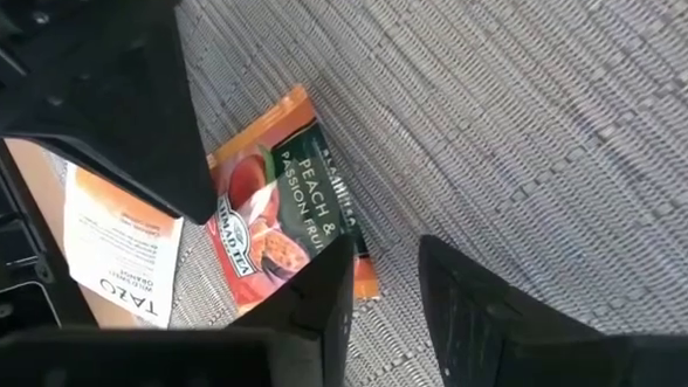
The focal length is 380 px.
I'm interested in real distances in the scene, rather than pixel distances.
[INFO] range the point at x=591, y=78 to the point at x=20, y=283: 310 millimeters
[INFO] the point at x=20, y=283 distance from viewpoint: 240 millimeters
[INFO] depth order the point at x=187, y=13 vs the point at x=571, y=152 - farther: the point at x=187, y=13
